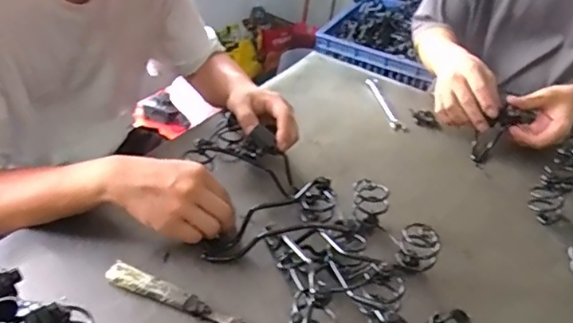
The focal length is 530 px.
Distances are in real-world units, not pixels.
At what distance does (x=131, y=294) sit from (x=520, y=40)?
0.907 metres

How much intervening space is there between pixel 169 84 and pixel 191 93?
0.077 meters

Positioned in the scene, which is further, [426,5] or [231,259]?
[426,5]

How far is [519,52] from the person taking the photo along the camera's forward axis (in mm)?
1087

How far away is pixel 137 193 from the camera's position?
1.925 feet

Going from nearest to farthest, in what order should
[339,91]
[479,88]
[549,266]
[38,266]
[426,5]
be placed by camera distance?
[38,266] < [549,266] < [479,88] < [339,91] < [426,5]

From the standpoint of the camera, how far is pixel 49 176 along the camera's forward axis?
60.8 cm

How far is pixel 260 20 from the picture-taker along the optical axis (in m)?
2.795

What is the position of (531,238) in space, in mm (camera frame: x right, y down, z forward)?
(315, 100, 688)

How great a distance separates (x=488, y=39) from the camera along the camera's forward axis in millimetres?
1111

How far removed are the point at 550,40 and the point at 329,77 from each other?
0.438 meters

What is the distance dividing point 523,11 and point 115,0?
770 millimetres

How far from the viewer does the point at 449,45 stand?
1.164m

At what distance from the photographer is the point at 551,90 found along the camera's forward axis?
0.855 metres

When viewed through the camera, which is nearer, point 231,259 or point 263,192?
point 231,259

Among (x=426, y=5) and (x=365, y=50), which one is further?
(x=365, y=50)

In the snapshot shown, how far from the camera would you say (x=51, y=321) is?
435 mm

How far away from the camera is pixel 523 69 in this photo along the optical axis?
109.1 centimetres

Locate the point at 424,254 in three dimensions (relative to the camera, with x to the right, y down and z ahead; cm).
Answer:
(15.8, 10.6, 61.2)

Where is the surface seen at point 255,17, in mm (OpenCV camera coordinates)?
(-163, -756, 2776)

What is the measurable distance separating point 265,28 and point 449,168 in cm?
217.3

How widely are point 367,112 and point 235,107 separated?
30.2 centimetres

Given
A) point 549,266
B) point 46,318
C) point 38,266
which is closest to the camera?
point 46,318
